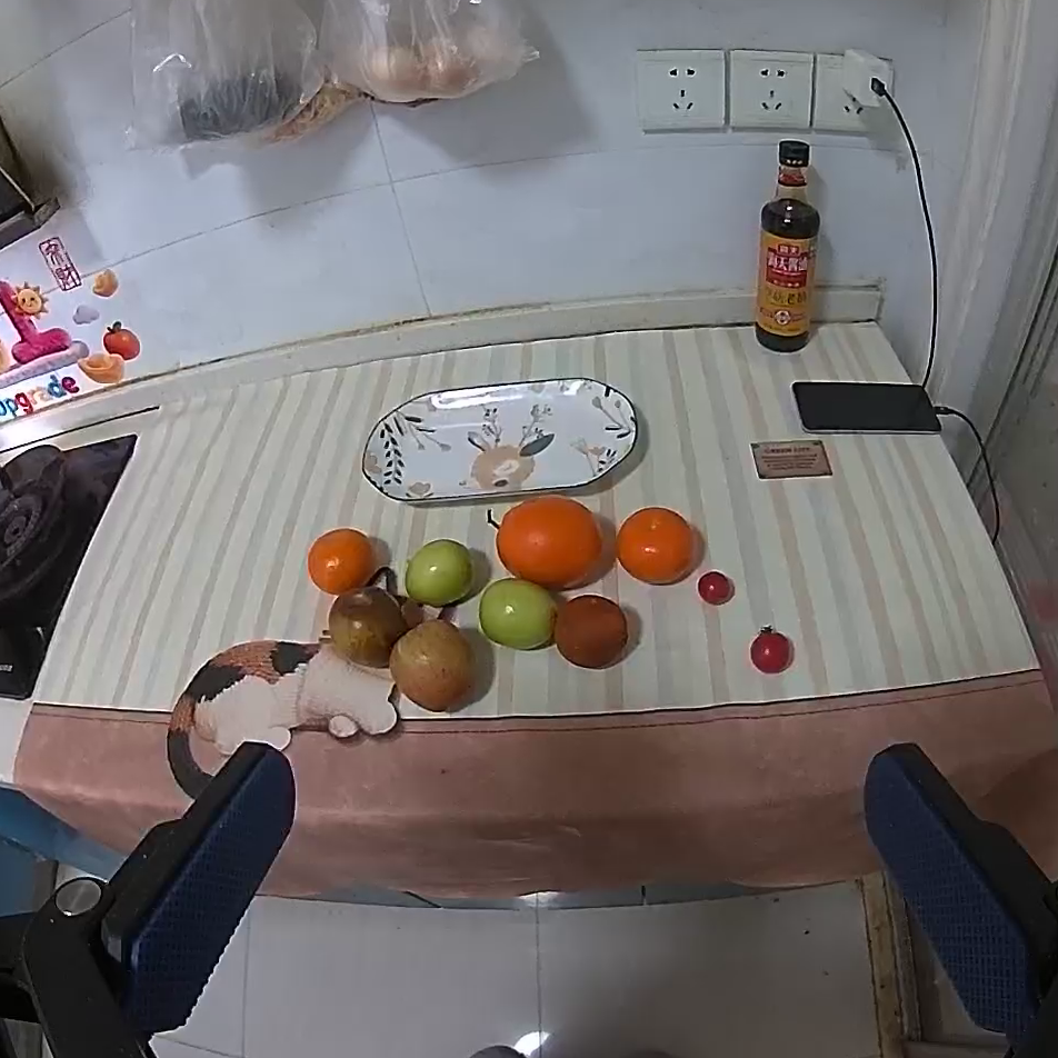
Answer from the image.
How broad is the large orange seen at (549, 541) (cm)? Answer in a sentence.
For the large orange seen at (549, 541), the width is 8.3 centimetres.
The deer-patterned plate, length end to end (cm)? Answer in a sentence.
The longest side of the deer-patterned plate is approximately 27.6 centimetres.
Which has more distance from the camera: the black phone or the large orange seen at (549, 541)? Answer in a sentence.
Of the large orange seen at (549, 541) and the black phone, the camera is farther from the black phone.
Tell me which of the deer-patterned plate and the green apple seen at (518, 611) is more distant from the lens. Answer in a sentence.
Of the deer-patterned plate and the green apple seen at (518, 611), the camera is farther from the deer-patterned plate.
